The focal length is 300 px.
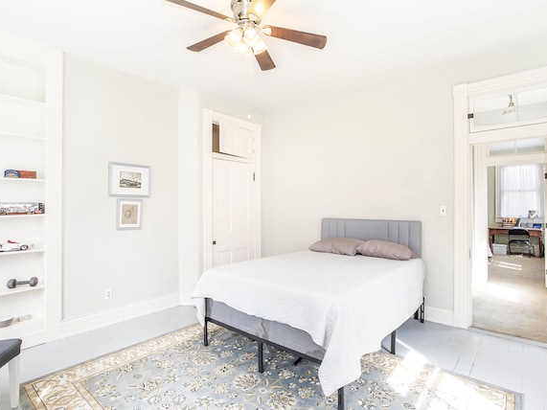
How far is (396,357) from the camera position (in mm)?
2460

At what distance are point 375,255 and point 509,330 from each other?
1537mm

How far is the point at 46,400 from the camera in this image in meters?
2.00

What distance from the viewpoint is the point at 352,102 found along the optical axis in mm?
3932

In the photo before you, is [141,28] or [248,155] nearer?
[141,28]

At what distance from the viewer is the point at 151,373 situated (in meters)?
2.32

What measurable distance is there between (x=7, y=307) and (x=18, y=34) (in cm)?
249

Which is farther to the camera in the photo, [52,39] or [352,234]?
[352,234]

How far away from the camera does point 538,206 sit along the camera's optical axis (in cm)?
771

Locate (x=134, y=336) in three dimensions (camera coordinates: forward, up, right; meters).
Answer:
(3.01, -1.30, -1.37)

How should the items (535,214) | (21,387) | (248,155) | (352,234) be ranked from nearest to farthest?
(21,387)
(352,234)
(248,155)
(535,214)

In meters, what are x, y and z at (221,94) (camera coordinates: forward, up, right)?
(4.13, 1.52, -0.70)

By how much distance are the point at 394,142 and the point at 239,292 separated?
256cm

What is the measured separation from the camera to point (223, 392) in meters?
2.05

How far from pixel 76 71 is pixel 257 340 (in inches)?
124

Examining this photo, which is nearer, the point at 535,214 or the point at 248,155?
the point at 248,155

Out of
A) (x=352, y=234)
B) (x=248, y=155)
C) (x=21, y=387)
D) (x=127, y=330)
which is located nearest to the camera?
(x=21, y=387)

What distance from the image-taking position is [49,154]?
294 centimetres

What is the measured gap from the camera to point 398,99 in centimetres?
353

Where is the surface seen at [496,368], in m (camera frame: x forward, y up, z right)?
(2.27, -1.28, 1.75)

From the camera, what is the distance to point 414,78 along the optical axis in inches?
133

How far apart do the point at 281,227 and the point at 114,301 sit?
242cm

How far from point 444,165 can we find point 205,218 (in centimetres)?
298
